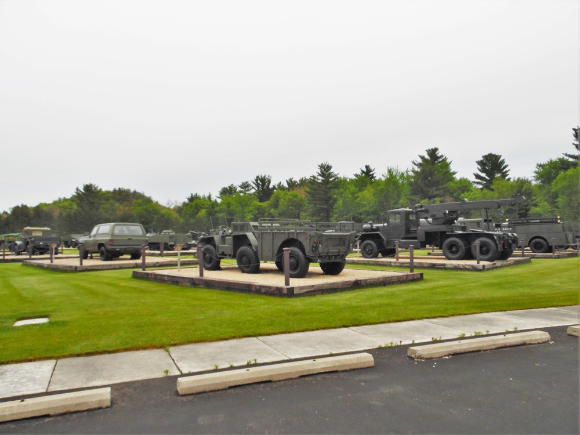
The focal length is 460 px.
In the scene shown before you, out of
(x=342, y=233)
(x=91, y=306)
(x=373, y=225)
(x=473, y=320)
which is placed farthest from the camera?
(x=373, y=225)

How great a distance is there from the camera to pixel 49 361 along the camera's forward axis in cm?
507

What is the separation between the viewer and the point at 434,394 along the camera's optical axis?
402cm

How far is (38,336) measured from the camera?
617 cm

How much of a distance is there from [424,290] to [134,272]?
8963 mm

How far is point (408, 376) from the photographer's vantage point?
4.50 meters

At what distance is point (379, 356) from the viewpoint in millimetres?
5207

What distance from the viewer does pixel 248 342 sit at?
19.0ft

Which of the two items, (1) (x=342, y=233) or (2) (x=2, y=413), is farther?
(1) (x=342, y=233)

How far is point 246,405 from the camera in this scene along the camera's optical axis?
150 inches

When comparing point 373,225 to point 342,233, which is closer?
point 342,233

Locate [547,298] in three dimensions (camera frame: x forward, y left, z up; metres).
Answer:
(9.43, -5.27, -1.66)

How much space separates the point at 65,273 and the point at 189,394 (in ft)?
47.8

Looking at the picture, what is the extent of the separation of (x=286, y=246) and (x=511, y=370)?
8023mm

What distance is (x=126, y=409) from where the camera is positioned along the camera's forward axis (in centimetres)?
375

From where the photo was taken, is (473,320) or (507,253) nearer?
(473,320)

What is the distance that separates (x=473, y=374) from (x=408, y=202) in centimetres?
6124

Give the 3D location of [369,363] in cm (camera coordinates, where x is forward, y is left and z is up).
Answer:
(481, -83, -153)

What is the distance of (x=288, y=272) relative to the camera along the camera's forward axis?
9.63 m

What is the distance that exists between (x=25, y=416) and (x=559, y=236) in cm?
2648

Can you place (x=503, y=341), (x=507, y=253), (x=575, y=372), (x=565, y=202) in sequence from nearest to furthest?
(x=575, y=372) < (x=503, y=341) < (x=507, y=253) < (x=565, y=202)

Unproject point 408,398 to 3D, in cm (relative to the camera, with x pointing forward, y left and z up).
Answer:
(393, -101, -155)

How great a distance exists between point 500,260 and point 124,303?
14.5 m
